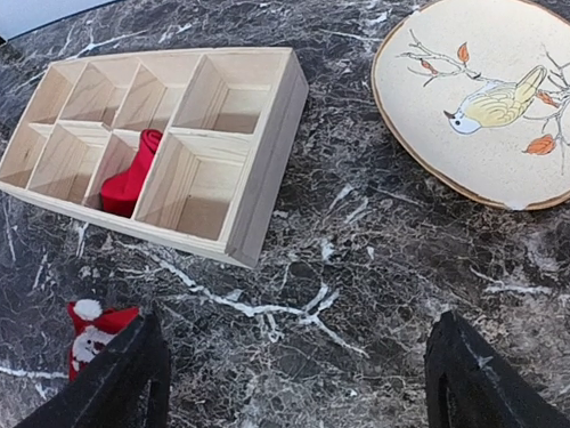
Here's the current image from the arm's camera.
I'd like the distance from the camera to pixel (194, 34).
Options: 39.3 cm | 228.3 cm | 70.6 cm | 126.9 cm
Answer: 39.3 cm
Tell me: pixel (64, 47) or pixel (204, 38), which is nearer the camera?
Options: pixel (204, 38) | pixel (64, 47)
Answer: pixel (204, 38)
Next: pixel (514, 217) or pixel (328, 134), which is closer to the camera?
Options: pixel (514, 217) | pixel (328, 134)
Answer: pixel (514, 217)
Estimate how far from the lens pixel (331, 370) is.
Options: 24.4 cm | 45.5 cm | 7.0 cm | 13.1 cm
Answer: 24.4 cm
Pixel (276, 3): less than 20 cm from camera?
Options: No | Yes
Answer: No
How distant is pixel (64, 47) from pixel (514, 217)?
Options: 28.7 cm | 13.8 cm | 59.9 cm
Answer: 59.9 cm
